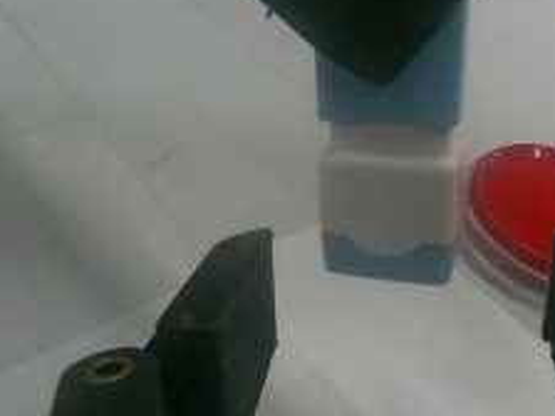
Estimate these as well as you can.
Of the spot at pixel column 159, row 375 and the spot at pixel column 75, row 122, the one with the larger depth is the spot at pixel column 75, row 122.
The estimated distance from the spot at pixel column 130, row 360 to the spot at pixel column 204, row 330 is 0.4 in.
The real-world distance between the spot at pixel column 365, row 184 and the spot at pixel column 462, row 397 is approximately 3.6 in.
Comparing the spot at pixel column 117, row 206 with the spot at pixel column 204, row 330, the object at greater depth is the spot at pixel column 117, row 206.
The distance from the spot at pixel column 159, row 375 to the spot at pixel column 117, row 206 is 5.4 in.
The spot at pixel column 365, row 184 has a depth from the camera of 3.4 in.
